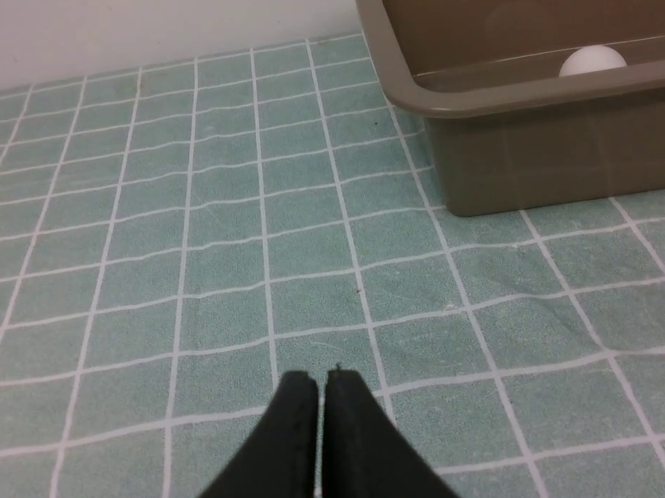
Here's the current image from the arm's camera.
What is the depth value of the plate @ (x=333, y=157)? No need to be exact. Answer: no plate visible
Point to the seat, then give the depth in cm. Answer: not in the image
